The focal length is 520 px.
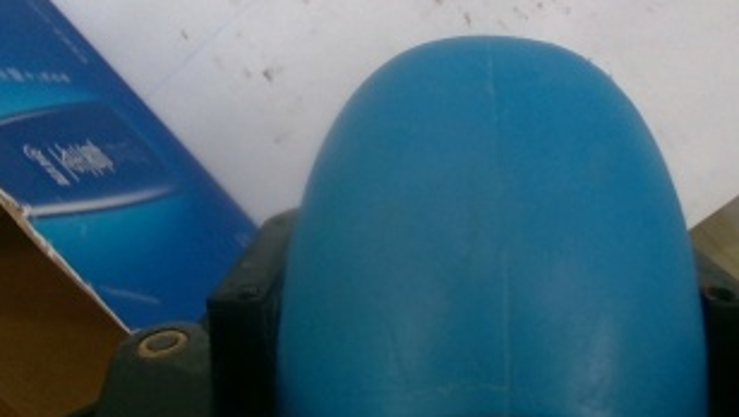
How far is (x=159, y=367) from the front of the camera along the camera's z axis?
6.8 cm

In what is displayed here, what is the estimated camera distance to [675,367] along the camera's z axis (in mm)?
65

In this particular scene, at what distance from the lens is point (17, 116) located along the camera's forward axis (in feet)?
0.79

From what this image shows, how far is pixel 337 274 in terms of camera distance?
2.82 inches

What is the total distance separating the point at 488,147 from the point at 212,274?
9.28 inches

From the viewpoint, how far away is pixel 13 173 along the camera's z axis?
8.38 inches

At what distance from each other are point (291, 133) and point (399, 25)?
3.93 inches

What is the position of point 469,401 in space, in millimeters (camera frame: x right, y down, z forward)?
(12, 23, 61)

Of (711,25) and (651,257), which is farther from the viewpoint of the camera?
(711,25)

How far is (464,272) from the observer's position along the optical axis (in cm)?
6.7

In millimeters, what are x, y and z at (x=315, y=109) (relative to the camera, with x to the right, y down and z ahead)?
(-35, -66, 349)

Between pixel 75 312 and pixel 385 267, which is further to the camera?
pixel 75 312

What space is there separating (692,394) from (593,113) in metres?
0.04

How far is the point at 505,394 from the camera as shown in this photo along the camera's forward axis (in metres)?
0.06

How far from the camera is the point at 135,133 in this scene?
318mm

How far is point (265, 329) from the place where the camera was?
0.08 meters

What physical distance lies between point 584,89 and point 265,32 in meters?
0.29

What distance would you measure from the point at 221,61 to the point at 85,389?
21.0 cm

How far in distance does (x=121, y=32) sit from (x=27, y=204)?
182 mm

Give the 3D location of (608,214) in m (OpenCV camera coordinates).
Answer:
(0.033, 0.001, 0.070)

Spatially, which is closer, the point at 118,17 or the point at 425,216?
the point at 425,216
